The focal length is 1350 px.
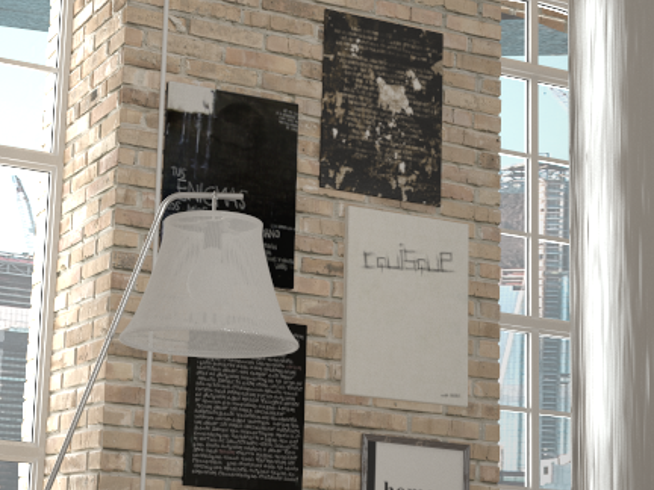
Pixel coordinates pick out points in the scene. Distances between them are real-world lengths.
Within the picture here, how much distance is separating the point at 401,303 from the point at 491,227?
60cm

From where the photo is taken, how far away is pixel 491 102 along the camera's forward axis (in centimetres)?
621

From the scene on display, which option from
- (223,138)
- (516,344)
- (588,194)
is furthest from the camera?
(516,344)

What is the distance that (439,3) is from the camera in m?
6.17

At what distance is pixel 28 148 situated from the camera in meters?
5.77

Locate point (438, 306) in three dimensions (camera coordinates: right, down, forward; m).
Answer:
(0.45, 0.26, 5.83)

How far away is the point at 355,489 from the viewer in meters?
5.50

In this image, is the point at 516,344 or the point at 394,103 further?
the point at 516,344

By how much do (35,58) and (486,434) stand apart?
8.29 ft

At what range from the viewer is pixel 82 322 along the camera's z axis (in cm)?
536

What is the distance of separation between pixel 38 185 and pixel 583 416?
573 cm

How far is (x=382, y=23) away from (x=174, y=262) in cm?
290

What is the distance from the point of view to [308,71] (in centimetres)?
576

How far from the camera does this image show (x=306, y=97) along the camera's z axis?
5740mm

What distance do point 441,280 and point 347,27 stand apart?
1138mm

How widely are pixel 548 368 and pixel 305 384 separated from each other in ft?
6.32

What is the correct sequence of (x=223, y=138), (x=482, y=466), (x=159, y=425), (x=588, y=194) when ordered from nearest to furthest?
(x=588, y=194) → (x=159, y=425) → (x=223, y=138) → (x=482, y=466)

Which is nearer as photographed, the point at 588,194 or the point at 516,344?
the point at 588,194

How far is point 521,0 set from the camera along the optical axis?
7338 millimetres

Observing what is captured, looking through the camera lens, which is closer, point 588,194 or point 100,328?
point 588,194

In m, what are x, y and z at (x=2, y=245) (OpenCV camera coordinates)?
(-1.37, 0.00, 5.65)

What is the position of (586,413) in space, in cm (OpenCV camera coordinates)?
(4, 2, 21)

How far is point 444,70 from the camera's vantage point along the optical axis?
6.12 metres
